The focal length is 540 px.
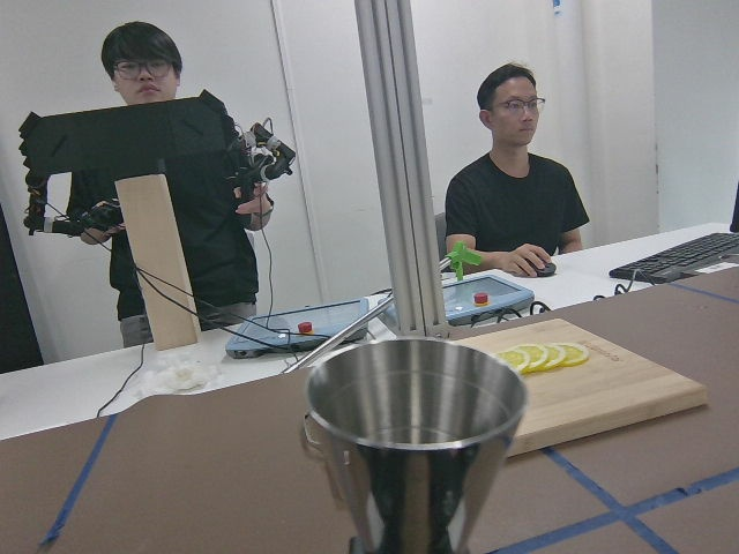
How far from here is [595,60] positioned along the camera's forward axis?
2424mm

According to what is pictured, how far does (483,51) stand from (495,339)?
7.782ft

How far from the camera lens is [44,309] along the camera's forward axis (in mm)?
2341

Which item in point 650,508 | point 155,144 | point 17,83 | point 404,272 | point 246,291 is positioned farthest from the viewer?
point 17,83

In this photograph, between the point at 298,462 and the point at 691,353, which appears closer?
the point at 298,462

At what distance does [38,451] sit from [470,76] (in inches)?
100.32

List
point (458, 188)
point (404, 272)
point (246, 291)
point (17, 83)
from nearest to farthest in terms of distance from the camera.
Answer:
1. point (404, 272)
2. point (246, 291)
3. point (458, 188)
4. point (17, 83)

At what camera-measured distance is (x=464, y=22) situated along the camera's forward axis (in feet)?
8.553

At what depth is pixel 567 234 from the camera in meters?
1.890

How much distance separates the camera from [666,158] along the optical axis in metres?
2.251

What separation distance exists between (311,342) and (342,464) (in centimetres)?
87.2

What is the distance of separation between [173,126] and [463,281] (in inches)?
29.57

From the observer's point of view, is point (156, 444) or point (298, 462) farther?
point (156, 444)

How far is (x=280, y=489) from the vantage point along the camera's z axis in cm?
44.8

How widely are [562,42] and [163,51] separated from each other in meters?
1.947

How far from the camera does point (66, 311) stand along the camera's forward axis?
2.367 m

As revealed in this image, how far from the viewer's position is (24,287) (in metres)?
2.304

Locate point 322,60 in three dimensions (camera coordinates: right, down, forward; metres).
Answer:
(-0.218, -1.010, 2.470)

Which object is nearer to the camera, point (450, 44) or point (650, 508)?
point (650, 508)

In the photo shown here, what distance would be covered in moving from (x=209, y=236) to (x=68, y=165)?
461 millimetres

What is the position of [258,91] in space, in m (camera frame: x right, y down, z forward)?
(-0.506, -0.851, 2.425)

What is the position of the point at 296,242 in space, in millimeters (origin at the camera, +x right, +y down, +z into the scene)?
(-357, -179, 2588)

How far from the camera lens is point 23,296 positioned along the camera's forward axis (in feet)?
7.248
